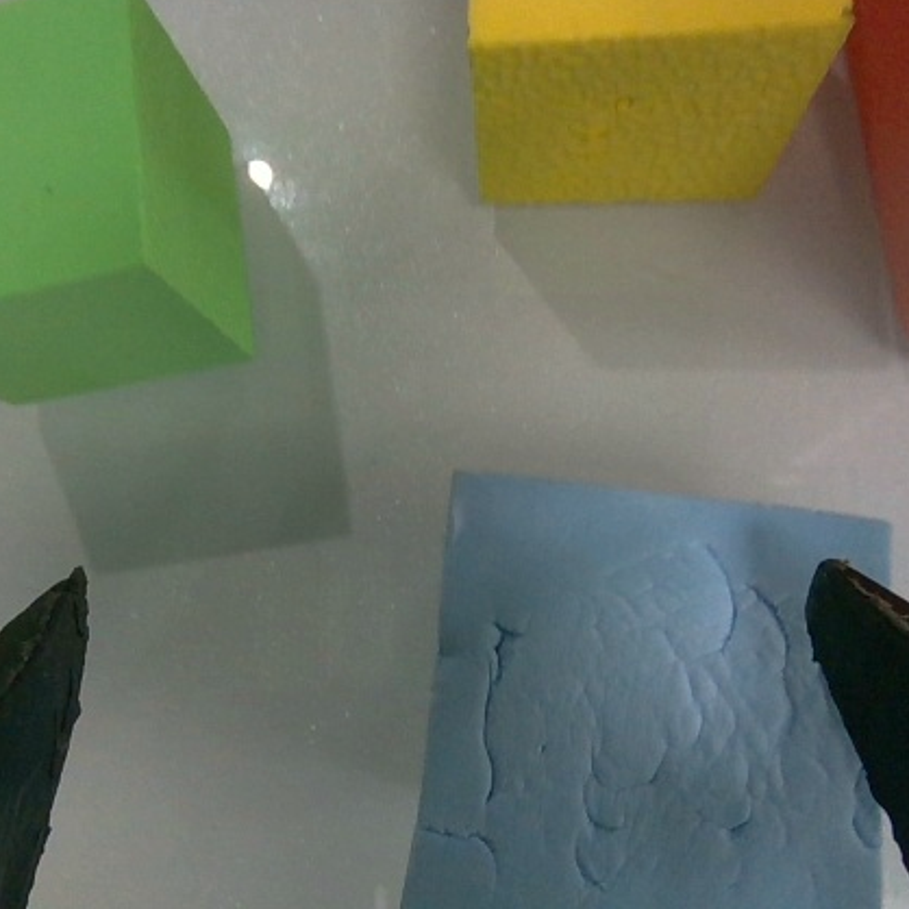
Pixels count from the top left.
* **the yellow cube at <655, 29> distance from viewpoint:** 14 cm
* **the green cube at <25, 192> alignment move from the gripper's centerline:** 6 cm to the left, 2 cm up
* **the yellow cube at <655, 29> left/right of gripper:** right
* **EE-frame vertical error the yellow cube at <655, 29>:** 5 cm up
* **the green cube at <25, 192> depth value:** 15 cm
